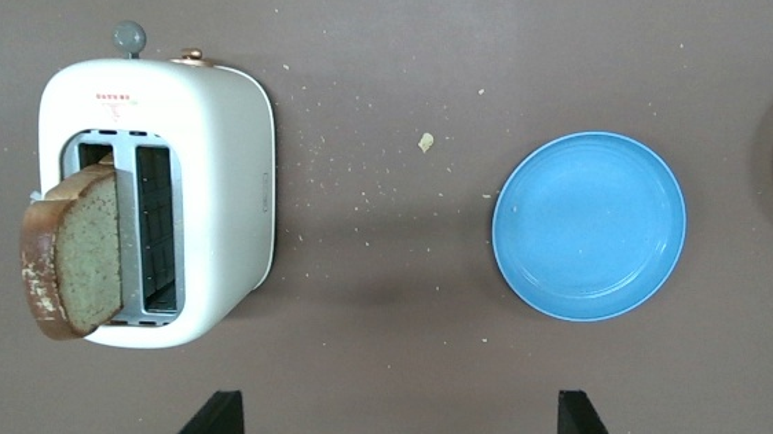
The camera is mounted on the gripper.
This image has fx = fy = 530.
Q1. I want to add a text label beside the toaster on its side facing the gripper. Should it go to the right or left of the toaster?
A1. right

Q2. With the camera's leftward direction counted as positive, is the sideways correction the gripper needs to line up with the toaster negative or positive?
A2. positive

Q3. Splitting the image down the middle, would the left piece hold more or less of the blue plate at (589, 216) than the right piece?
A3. less

